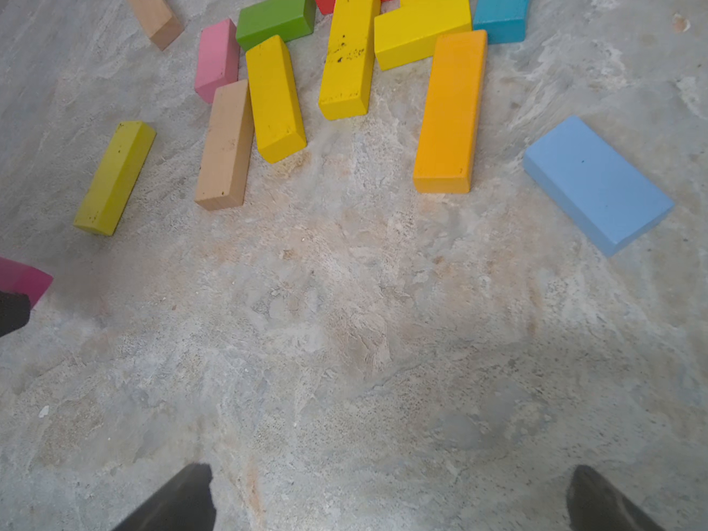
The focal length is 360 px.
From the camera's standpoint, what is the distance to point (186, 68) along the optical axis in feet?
1.125

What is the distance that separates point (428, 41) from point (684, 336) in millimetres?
201

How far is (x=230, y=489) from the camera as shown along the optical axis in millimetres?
197

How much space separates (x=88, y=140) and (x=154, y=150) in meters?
0.097

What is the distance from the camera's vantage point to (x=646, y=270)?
0.490 feet

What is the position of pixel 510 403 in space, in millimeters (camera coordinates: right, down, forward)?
(70, 58, 156)

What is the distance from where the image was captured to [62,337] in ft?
0.949

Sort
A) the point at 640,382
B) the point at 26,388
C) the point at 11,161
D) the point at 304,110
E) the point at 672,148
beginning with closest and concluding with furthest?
the point at 640,382 < the point at 672,148 < the point at 304,110 < the point at 26,388 < the point at 11,161

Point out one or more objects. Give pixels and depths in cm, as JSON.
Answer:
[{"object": "pale blue block", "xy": [599, 184], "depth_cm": 15.4}]

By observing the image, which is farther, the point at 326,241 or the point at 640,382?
the point at 326,241

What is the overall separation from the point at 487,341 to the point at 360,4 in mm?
227

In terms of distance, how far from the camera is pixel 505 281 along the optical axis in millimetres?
173

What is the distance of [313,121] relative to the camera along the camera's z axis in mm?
259

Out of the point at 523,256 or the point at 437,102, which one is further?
the point at 437,102

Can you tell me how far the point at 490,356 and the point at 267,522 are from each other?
134mm

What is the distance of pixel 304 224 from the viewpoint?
0.233 metres

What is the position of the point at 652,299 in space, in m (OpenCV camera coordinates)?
(0.129, 0.014, 0.145)

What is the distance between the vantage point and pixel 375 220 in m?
0.213
